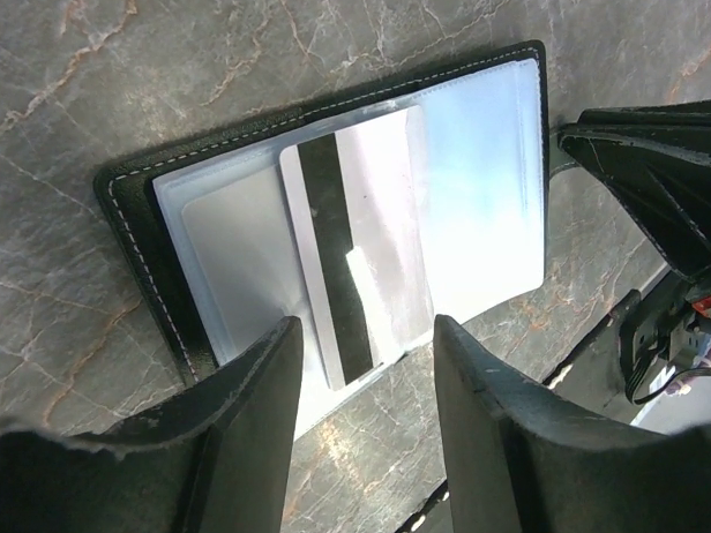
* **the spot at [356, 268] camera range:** 162 mm
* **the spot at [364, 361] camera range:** 176 mm
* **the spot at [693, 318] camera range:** 356 mm
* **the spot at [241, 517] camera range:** 80 mm
